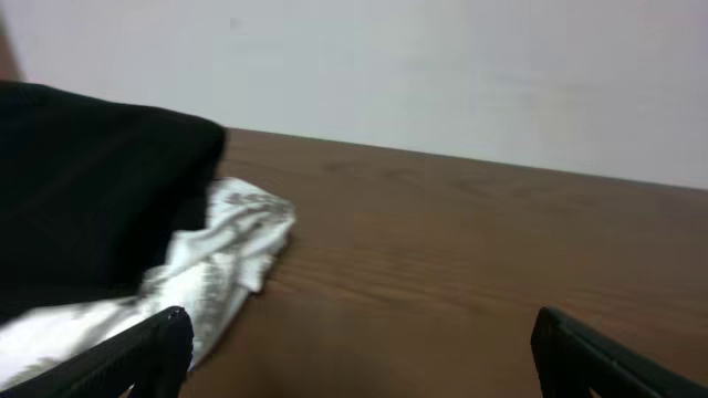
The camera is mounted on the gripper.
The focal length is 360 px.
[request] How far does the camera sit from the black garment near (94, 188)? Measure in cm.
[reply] 19.2
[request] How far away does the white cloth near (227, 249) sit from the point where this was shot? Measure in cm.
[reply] 25.5
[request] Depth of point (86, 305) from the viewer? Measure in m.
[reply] 0.191
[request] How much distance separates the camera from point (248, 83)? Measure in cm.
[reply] 57.4
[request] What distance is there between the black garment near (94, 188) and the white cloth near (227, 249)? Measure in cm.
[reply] 9.0
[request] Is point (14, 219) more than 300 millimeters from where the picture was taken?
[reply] no
